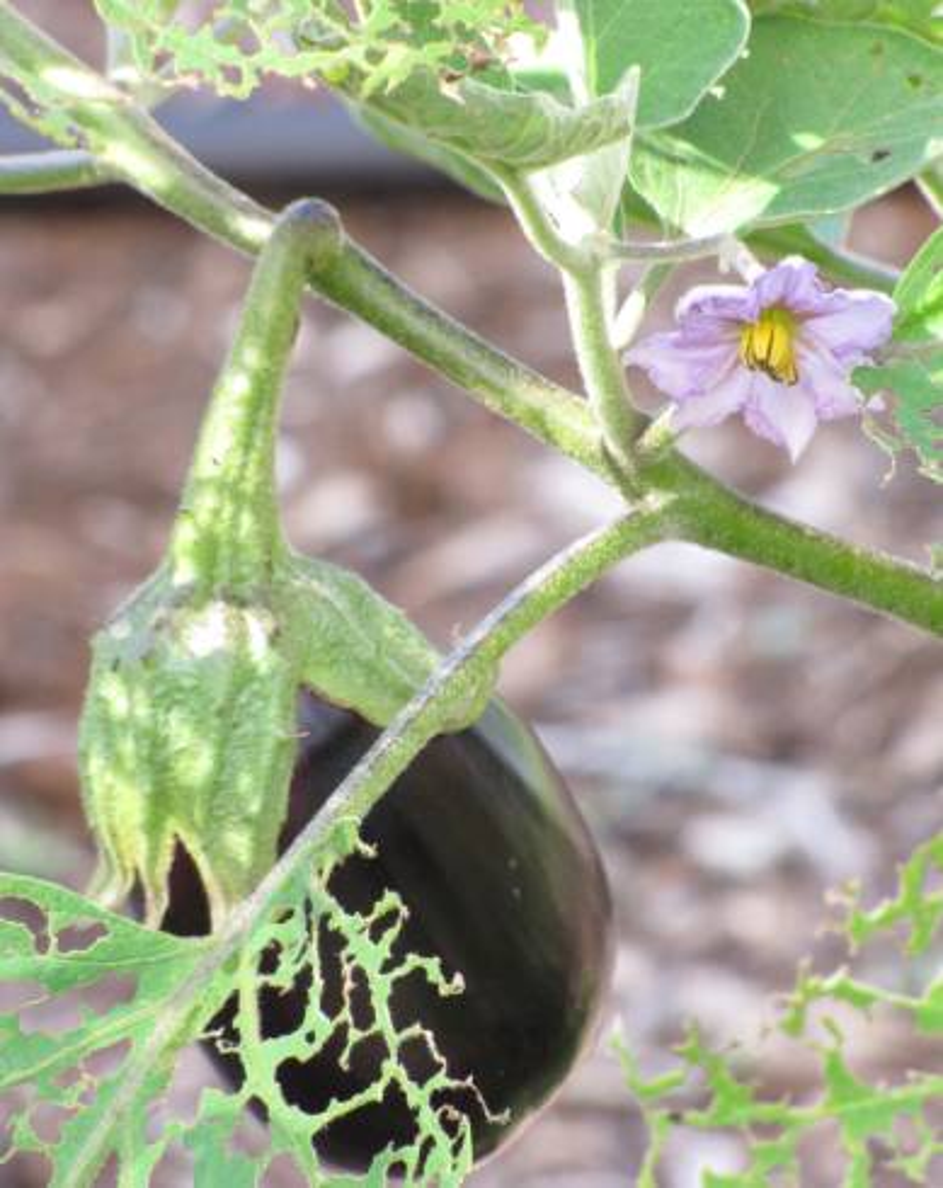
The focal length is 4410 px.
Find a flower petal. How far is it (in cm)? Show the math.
Position in the image: (682, 362)
Endpoints: (626, 360), (733, 364)
Apparent size = √((733 − 626)² + (364 − 360)²) = 107 px
Physical size ≈ 1.7 cm
Distance from the camera = focal length × physical size / apparent size = 4410 × 1.7 / 107 = 70.1 cm
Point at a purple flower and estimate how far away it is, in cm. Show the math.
Position in the image: (767, 352)
Endpoints: (631, 362), (888, 330)
Apparent size = √((888 − 631)² + (362 − 330)²) = 259 px
Physical size ≈ 4.1 cm
Distance from the camera = focal length × physical size / apparent size = 4410 × 4.1 / 259 = 69.8 cm
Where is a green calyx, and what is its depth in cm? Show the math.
Position in the image: (231, 638)
Endpoints: (153, 924), (318, 207)
Apparent size = √((318 − 153)² + (924 − 207)²) = 736 px
Physical size ≈ 12.3 cm
Distance from the camera = focal length × physical size / apparent size = 4410 × 12.3 / 736 = 73.7 cm
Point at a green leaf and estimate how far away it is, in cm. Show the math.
Position in the image: (503, 120)
Endpoints: (347, 93), (629, 134)
Apparent size = √((629 − 347)² + (134 − 93)²) = 285 px
Physical size ≈ 4.0 cm
Distance from the camera = focal length × physical size / apparent size = 4410 × 4.0 / 285 = 61.9 cm
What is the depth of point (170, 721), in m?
0.73
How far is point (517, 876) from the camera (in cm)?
78.7
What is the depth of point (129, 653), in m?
0.73
